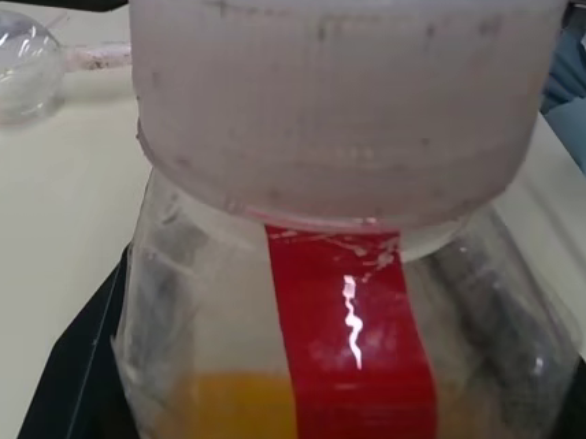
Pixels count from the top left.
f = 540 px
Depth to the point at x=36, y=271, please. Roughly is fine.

approx. 24 cm

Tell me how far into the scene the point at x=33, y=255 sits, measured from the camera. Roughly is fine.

approx. 25 cm

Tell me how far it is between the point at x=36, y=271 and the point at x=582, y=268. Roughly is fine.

approx. 26 cm

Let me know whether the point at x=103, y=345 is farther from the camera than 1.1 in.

yes

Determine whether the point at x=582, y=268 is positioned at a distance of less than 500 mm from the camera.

yes

